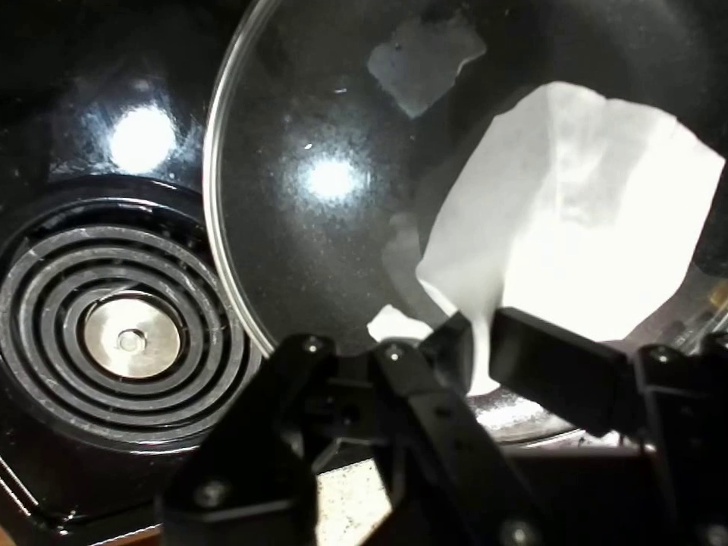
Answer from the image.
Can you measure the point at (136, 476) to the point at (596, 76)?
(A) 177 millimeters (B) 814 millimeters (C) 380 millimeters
(C) 380 millimeters
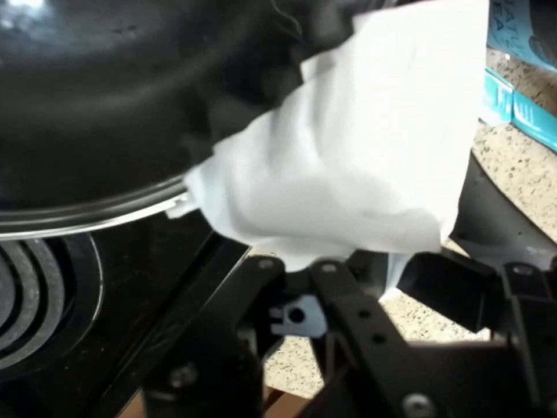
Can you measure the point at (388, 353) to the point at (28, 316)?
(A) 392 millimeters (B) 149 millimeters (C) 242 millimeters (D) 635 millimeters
(C) 242 millimeters
